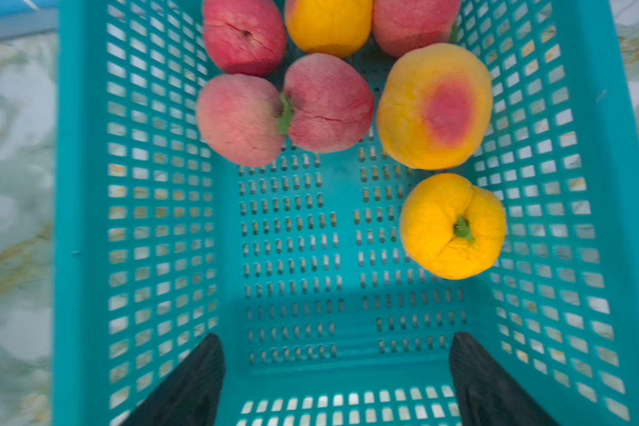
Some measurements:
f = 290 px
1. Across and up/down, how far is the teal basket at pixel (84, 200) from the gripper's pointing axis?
11.6 cm to the left / 2.0 cm up.
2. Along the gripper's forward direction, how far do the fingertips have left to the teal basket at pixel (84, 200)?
Approx. 5.5 cm.
